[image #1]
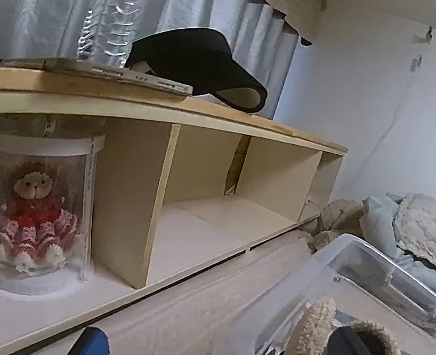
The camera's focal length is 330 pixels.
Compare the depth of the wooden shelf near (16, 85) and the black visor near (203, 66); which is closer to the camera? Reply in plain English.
The wooden shelf is in front.

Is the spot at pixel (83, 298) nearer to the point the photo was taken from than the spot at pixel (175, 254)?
Yep

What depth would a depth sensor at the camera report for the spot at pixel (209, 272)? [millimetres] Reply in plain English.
624 mm from the camera.

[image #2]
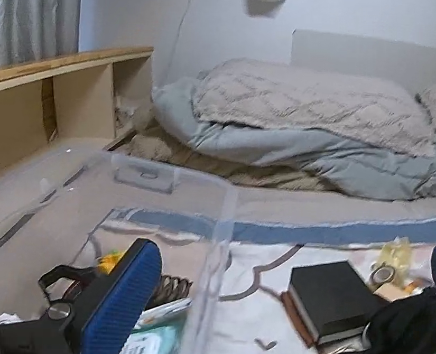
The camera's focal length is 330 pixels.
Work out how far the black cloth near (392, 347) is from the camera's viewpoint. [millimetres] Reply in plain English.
It's roughly 277 mm from the lens.

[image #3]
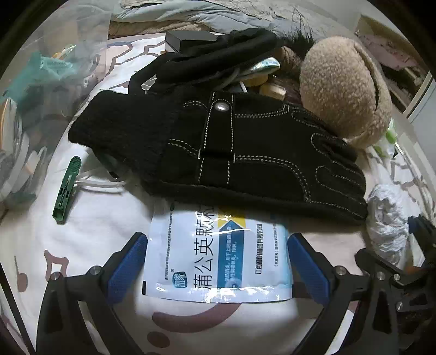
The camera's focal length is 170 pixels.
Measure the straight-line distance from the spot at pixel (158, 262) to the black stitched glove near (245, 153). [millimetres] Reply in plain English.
About 87 mm.

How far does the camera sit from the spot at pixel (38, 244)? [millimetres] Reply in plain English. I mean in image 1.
I'd estimate 379 mm.

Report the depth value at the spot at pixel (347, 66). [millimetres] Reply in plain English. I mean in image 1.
1240 mm or so.

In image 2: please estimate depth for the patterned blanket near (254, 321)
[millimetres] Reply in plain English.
That's 427 mm.

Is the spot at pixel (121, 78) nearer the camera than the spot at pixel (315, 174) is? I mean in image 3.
Nope

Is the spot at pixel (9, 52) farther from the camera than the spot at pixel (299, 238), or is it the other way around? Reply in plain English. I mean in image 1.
The spot at pixel (299, 238) lies farther out.

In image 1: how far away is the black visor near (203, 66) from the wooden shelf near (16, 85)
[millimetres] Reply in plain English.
Looks like 292 mm.

